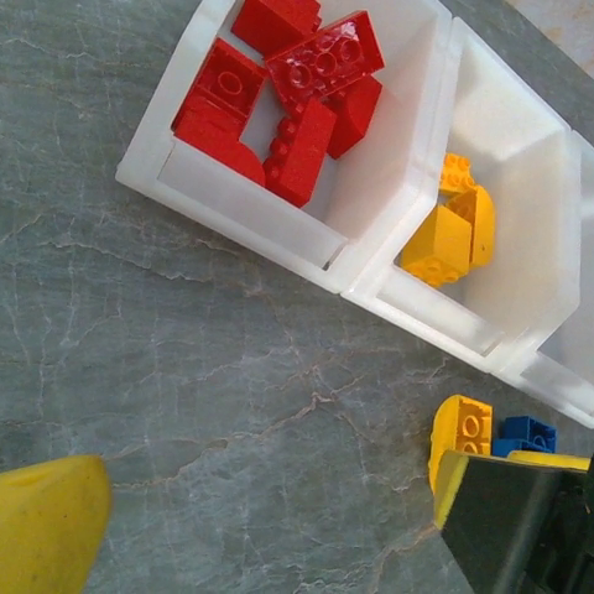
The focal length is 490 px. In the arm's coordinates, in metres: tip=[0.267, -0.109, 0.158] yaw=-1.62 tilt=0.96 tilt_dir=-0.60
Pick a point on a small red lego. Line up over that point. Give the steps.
Small red lego: at (339, 55)
Going straight down, the gripper lands at: (140, 469)
Error right in the image ≈ 0.067 m
Error up in the image ≈ 0.219 m
Image right, in the arm's axes = (cos(yaw), sin(yaw)) = (cos(-1.62), sin(-1.62)) = (-0.049, -0.999)
Image up, in the arm's axes = (-sin(yaw), cos(yaw)) = (0.999, -0.049)
Move = error right × image right + error up × image up = 0.067 × (-0.049, -0.999) + 0.219 × (0.999, -0.049) = (0.215, -0.078) m
Goal = tip + move = (0.267, -0.109) + (0.215, -0.078) = (0.482, -0.187) m
Length of the move = √(0.215² + (-0.078)²) = 0.229 m
Lined up before moving (within 0.02 m)? 0.229 ≥ 0.02, so no
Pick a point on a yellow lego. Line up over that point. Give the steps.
Yellow lego: at (463, 420)
Going straight down, the gripper lands at: (140, 469)
Error right in the image ≈ 0.180 m
Error up in the image ≈ 0.026 m
Image right, in the arm's axes = (cos(yaw), sin(yaw)) = (cos(-1.62), sin(-1.62)) = (-0.049, -0.999)
Image up, in the arm's axes = (-sin(yaw), cos(yaw)) = (0.999, -0.049)
Move = error right × image right + error up × image up = 0.180 × (-0.049, -0.999) + 0.026 × (0.999, -0.049) = (0.017, -0.181) m
Goal = tip + move = (0.267, -0.109) + (0.017, -0.181) = (0.284, -0.290) m
Length of the move = √(0.017² + (-0.181)²) = 0.182 m
Lined up before moving (within 0.02 m)? 0.182 ≥ 0.02, so no
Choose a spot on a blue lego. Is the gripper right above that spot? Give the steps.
Blue lego: at (519, 427)
Going straight down, the gripper lands at: (140, 469)
Error right in the image ≈ 0.239 m
Error up in the image ≈ 0.024 m
Image right, in the arm's axes = (cos(yaw), sin(yaw)) = (cos(-1.62), sin(-1.62)) = (-0.049, -0.999)
Image up, in the arm's axes = (-sin(yaw), cos(yaw)) = (0.999, -0.049)
Move = error right × image right + error up × image up = 0.239 × (-0.049, -0.999) + 0.024 × (0.999, -0.049) = (0.012, -0.240) m
Goal = tip + move = (0.267, -0.109) + (0.012, -0.240) = (0.279, -0.349) m
Length of the move = √(0.012² + (-0.240)²) = 0.240 m
Lined up (within 0.02 m)? 0.240 ≥ 0.02, so no
